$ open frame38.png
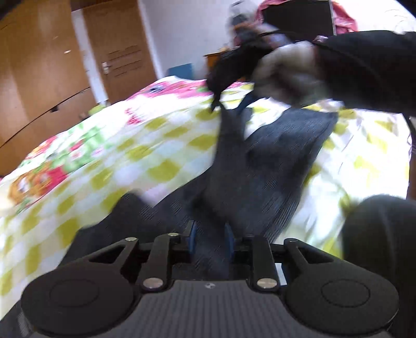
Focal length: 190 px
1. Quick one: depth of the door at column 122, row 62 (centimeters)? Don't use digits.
Two hundred twenty-six centimetres.
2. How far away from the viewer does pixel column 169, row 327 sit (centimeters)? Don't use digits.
Four centimetres.
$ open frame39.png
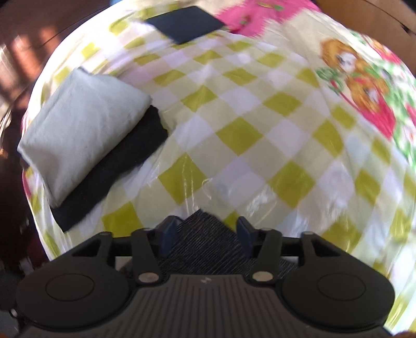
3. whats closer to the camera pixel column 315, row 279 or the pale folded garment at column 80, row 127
Pixel column 315, row 279.
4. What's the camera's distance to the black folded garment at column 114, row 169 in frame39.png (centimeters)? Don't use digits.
Twenty-six centimetres.
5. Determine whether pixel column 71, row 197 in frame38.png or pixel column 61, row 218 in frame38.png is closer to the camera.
Pixel column 61, row 218 in frame38.png.
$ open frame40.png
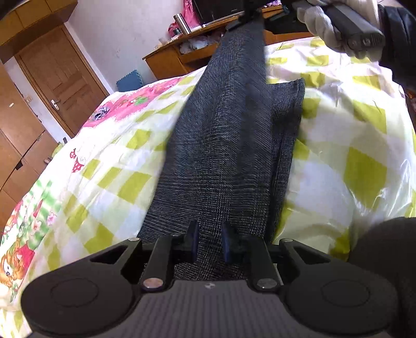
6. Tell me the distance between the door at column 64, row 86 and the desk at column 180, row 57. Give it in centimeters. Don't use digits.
Two hundred centimetres.
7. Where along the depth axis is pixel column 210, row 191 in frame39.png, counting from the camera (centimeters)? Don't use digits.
Twenty-six centimetres.
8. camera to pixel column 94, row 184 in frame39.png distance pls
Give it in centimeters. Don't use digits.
Twenty-five centimetres.
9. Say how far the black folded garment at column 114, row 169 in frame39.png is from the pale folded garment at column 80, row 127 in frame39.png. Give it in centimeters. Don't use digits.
Nine centimetres.
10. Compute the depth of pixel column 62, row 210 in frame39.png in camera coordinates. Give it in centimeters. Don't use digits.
Twenty-three centimetres.
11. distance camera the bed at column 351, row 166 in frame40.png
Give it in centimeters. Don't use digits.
Sixteen centimetres.
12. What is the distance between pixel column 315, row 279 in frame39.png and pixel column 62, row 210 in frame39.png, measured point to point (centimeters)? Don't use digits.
Thirty-one centimetres.
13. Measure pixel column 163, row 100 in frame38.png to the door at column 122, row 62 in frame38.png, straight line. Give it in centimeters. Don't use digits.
Two hundred twenty-nine centimetres.
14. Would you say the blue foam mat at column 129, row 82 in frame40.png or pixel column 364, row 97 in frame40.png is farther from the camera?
The blue foam mat at column 129, row 82 in frame40.png.
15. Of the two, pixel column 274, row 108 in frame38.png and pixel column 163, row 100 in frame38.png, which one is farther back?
Pixel column 163, row 100 in frame38.png.
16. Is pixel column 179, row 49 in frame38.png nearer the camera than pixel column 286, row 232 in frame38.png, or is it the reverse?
Pixel column 286, row 232 in frame38.png.
